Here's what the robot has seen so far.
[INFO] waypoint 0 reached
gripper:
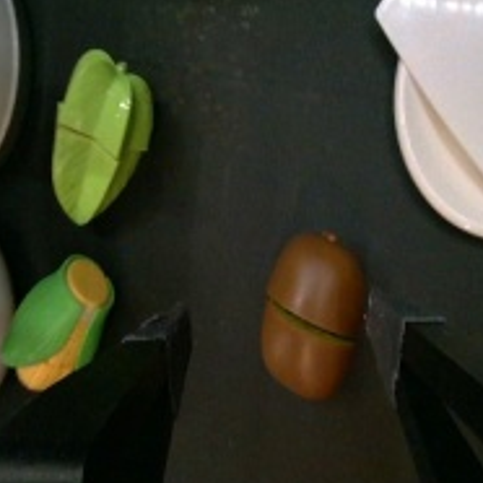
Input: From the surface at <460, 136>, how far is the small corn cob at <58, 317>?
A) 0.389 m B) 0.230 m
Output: B)
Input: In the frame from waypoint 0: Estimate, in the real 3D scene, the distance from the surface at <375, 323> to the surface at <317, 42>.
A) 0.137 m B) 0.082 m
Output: A)
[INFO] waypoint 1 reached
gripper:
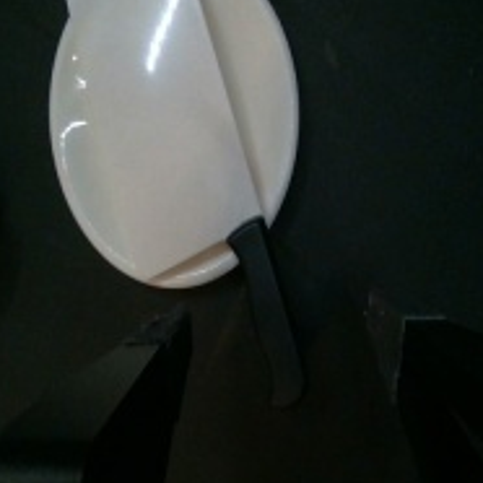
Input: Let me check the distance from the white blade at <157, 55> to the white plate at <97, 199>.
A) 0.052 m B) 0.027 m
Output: A)
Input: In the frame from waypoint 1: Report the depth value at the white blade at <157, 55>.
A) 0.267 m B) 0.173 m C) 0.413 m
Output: B)
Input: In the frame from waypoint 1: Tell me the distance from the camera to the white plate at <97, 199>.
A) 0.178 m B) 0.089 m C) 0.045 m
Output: A)
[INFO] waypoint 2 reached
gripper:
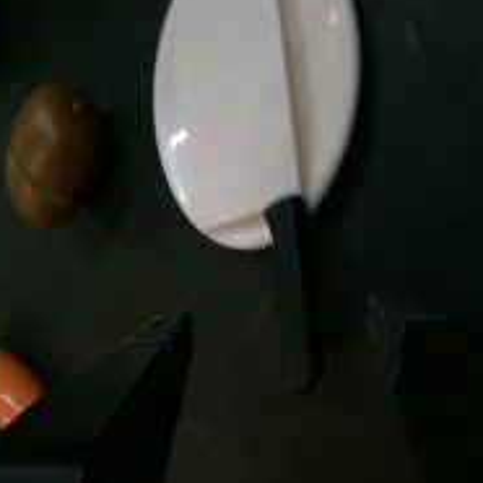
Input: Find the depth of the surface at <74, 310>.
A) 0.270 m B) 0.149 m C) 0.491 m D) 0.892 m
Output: A)
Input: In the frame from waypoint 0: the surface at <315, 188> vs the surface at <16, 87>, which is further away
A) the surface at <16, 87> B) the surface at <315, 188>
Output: A)
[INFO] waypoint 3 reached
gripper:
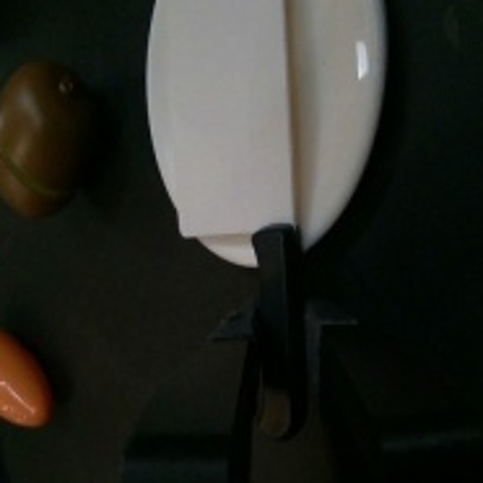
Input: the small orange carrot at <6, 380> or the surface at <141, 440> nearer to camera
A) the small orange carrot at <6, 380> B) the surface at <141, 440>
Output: B)
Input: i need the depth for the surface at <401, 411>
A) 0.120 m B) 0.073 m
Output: B)
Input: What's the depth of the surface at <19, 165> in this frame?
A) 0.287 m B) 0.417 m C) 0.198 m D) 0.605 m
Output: C)
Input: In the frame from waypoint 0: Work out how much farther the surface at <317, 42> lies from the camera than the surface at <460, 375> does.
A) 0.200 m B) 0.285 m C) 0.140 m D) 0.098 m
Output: C)
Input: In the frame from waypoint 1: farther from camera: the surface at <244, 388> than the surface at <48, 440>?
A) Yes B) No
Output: A)
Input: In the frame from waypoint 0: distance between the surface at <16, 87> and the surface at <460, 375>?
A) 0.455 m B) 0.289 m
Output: B)
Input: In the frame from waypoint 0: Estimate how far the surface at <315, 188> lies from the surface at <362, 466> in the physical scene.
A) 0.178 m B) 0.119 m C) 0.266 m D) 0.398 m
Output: B)
